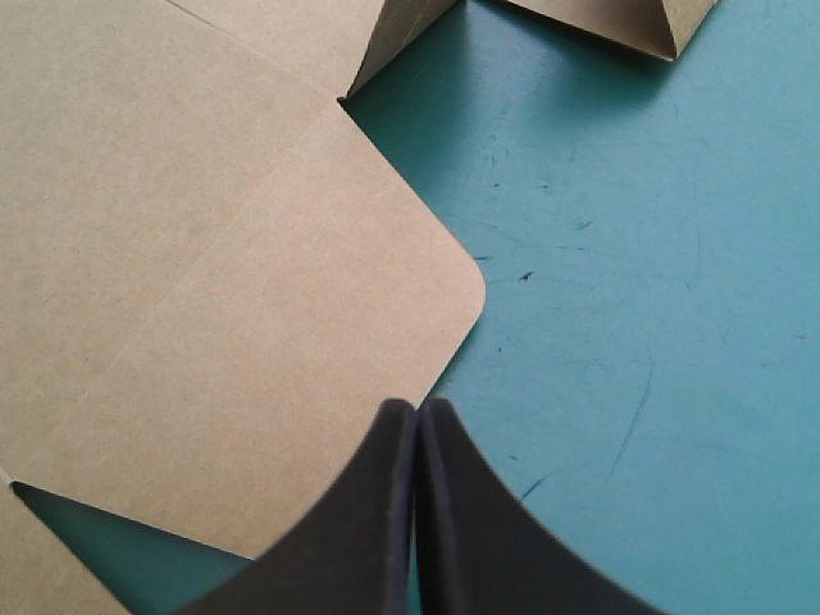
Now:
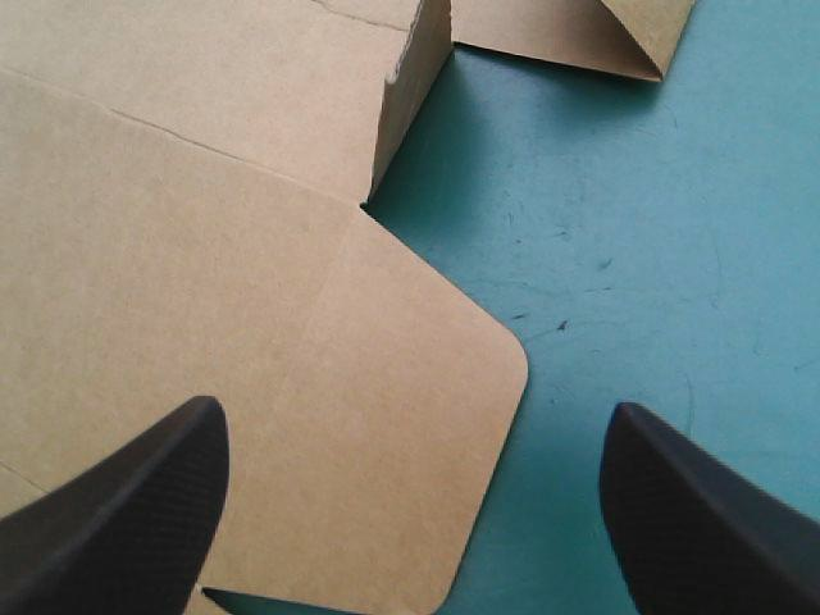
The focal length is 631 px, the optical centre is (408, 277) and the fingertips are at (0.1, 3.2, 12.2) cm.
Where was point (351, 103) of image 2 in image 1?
[350, 9]
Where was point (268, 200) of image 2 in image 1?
[234, 72]
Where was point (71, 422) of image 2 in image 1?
out of view
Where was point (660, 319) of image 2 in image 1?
[631, 290]
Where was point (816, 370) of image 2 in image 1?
[783, 371]
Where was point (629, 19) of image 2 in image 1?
out of view
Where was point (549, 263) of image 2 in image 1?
[524, 212]
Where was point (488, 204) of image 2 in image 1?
[472, 143]
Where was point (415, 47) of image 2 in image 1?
out of view
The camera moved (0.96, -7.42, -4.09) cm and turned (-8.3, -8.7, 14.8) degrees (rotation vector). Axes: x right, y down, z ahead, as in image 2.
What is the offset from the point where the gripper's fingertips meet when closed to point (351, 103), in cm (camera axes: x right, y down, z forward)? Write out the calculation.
In image 1: (350, 9)
Lens distortion: small
With the camera's turn undone = (350, 9) rotated by (8.3, 8.7, -14.8) degrees = (361, -89)
Parallax in y = -89 - 103 = -192 px
Pixels from centre = -89 - 277 = -366 px
Depth = (focal length * move down - pixels from centre * move ahead) / parallax = (631 * (-7.42) - (-366) * (-4.09)) / (-192) = (-4682.02 - 1496.94) / (-192) = -6178.96 / (-192) = 32.2 cm
Right of the camera = (x - centre x) * depth / focal length = (351 - 408) * 32.2 / 631 = -2.9 cm
Down from the camera = (y - centre y) * depth / focal length = (103 - 277) * 32.2 / 631 = -8.9 cm
From the fingertips = (right, down, depth) - fingertips = (-2.9, -8.9, 32.2) - (0.1, 3.2, 12.2) = (-3.0, -12.1, 20.0) cm
If I closed now, would that point be between the fingertips? no
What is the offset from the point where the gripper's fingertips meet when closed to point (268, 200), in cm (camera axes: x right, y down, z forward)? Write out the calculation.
In image 1: (234, 72)
Lens distortion: small
With the camera's turn undone = (234, 72) rotated by (8.3, 8.7, -14.8) degrees = (268, 17)
Parallax in y = 17 - 200 = -183 px
Pixels from centre = 17 - 277 = -260 px
Depth = (focal length * move down - pixels from centre * move ahead) / parallax = (631 * (-7.42) - (-260) * (-4.09)) / (-183) = (-4682.02 - 1063.4) / (-183) = -5745.42 / (-183) = 31.4 cm
Right of the camera = (x - centre x) * depth / focal length = (268 - 408) * 31.4 / 631 = -7.0 cm
Down from the camera = (y - centre y) * depth / focal length = (200 - 277) * 31.4 / 631 = -3.8 cm
From the fingertips = (right, down, depth) - fingertips = (-7.0, -3.8, 31.4) - (0.1, 3.2, 12.2) = (-7.1, -7.0, 19.2) cm
If I closed now, would that point be between the fingertips? no
